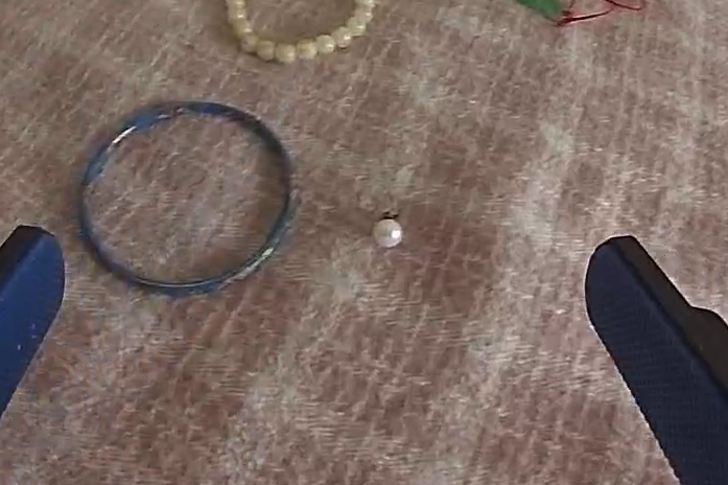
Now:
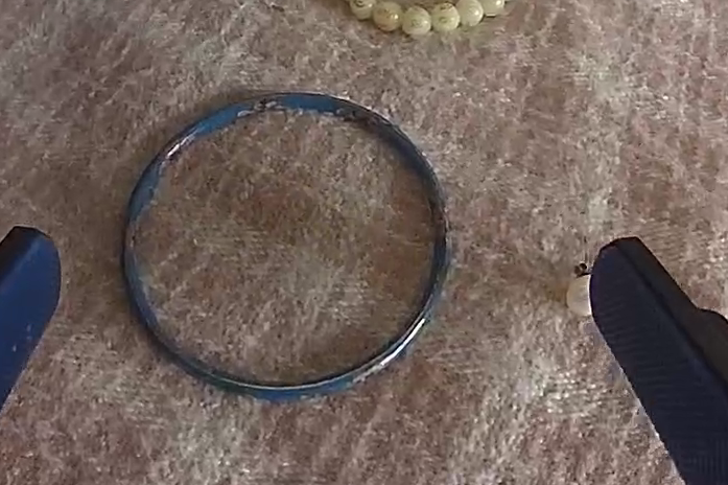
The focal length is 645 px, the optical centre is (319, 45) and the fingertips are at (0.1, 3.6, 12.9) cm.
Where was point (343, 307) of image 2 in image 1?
[221, 238]
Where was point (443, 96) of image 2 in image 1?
[300, 103]
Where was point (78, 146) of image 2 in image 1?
[53, 140]
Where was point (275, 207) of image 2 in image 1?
[180, 176]
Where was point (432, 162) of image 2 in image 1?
[288, 146]
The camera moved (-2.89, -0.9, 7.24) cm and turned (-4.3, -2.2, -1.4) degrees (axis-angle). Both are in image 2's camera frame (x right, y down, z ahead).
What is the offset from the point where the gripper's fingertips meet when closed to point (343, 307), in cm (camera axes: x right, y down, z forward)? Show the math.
Same point in image 1: (221, 238)
Lens distortion: large, but it has little effect on this depth
Corrected for the turn = (221, 238) rotated by (4.3, 2.2, 1.4) degrees = (244, 183)
Parallax in y = 183 - 307 = -124 px
Pixels from centre = 183 - 45 = 138 px
Depth = (focal length * move down - pixels from centre * move ahead) / parallax = (645 * (-0.9) - 138 * 7.24) / (-124) = (-580.5 - 999.12) / (-124) = -1579.62 / (-124) = 12.7 cm
Right of the camera: about 0.5 cm
Down from the camera: about 5.5 cm
From the fingertips = (right, down, depth) - fingertips = (0.5, 5.5, 12.7) - (0.1, 3.6, 12.9) = (0.4, 1.9, -0.2) cm
Would the fingertips close on that exact spot? maybe
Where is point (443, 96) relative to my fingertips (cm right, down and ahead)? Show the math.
Same point in image 1: (300, 103)
Lens distortion: small
Corrected for the turn = (300, 103) rotated by (4.3, 2.2, 1.4) degrees = (324, 54)
Parallax in x = 324 - 443 = -119 px
Pixels from centre = 324 - 319 = 5 px
Depth = (focal length * move right - pixels from centre * move ahead) / parallax = (645 * (-2.89) - 5 * 7.24) / (-119) = (-1864.05 - 36.2) / (-119) = -1900.25 / (-119) = 16.0 cm
Right of the camera = (x - centre x) * depth / focal length = (443 - 319) * 16.0 / 645 = 3.1 cm
Down from the camera = (y - centre y) * depth / focal length = (96 - 45) * 16.0 / 645 = 1.3 cm
From the fingertips = (right, down, depth) - fingertips = (3.1, 1.3, 16.0) - (0.1, 3.6, 12.9) = (3.0, -2.3, 3.1) cm
Would the fingertips close on that exact spot? no
